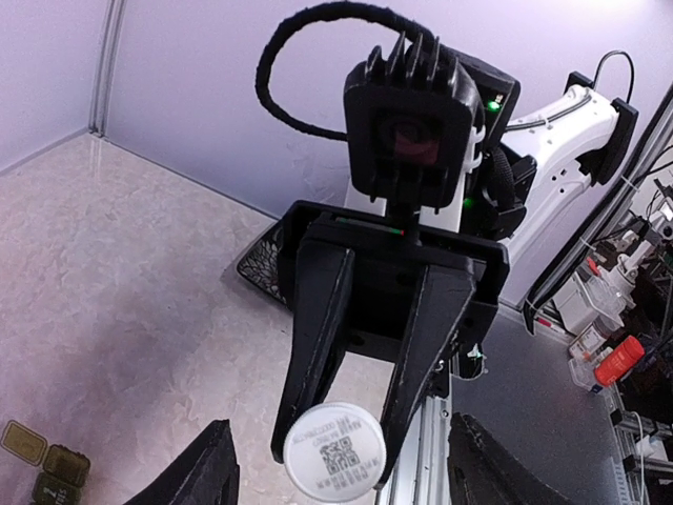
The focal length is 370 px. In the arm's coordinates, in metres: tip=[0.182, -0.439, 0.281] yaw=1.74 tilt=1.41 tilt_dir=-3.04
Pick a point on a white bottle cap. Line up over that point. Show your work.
White bottle cap: at (334, 444)
Spot straight below the gripper: (342, 437)
Offset right in the picture ≈ -0.006 m
Offset up in the picture ≈ -0.007 m
Picture right, in the arm's axes = (cos(yaw), sin(yaw)) = (cos(1.74), sin(1.74)) = (-0.168, 0.986)
Picture up, in the arm's axes = (-sin(yaw), cos(yaw)) = (-0.986, -0.168)
Move = offset right * picture right + offset up * picture up = -0.006 * (-0.168, 0.986) + (-0.007) * (-0.986, -0.168) = (0.008, -0.005) m
New position = tip + move = (0.182, -0.439) + (0.008, -0.005) = (0.190, -0.444) m
Distance to move = sqrt(0.008^2 + (-0.005)^2) = 0.009 m
Lined up to begin with (within 0.02 m)? 0.009 < 0.02, so yes
